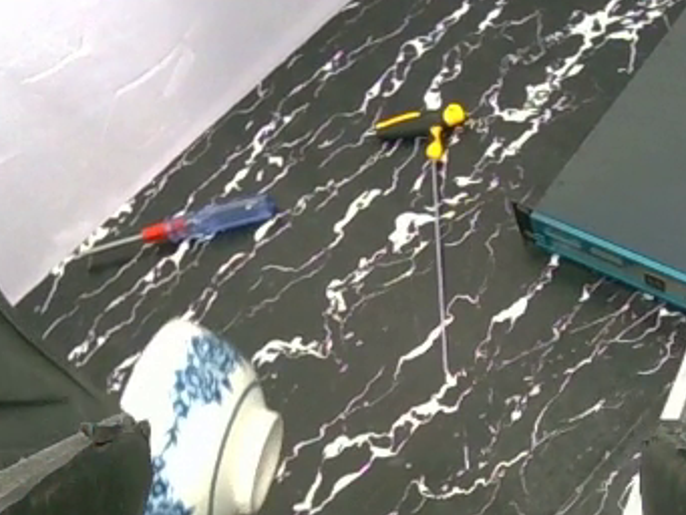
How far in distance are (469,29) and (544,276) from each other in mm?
293

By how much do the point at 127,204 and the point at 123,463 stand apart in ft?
2.410

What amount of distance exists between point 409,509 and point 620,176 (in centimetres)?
28.1

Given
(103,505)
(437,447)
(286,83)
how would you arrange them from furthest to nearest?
(286,83) → (437,447) → (103,505)

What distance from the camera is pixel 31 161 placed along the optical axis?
0.778m

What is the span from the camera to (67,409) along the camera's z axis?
36.0 centimetres

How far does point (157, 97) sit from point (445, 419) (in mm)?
417

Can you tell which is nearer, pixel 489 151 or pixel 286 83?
pixel 489 151

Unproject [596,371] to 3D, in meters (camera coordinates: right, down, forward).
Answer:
(0.175, 0.078, 0.584)

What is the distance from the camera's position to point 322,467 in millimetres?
616

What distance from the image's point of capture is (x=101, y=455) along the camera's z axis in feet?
0.427

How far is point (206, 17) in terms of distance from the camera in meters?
0.824

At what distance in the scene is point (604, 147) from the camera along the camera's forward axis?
25.14 inches

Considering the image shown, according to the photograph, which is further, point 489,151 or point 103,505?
point 489,151

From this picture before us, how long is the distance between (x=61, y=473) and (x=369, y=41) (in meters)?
0.788

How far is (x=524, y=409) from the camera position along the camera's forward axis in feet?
1.925

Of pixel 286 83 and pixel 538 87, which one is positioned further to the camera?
pixel 286 83

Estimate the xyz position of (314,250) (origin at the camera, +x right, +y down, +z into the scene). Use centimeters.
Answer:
(-2.1, -0.5, 73.5)

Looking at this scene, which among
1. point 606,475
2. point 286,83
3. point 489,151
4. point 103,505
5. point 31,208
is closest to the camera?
point 103,505

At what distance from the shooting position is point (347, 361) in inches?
26.05

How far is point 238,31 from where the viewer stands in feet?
2.806

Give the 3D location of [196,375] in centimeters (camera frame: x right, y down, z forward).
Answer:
(-6.4, 5.2, 39.0)

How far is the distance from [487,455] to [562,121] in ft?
0.985
